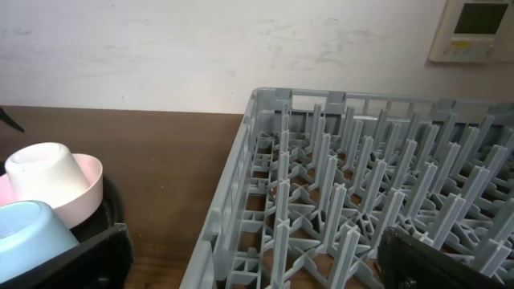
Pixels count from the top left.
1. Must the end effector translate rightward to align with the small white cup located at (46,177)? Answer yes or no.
no
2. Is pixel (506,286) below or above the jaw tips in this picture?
below
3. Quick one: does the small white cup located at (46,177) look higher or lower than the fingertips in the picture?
higher
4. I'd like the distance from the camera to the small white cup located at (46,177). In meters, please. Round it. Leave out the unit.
0.28
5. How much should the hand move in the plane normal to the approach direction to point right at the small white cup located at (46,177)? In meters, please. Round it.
0.22 to the left, 0.08 down
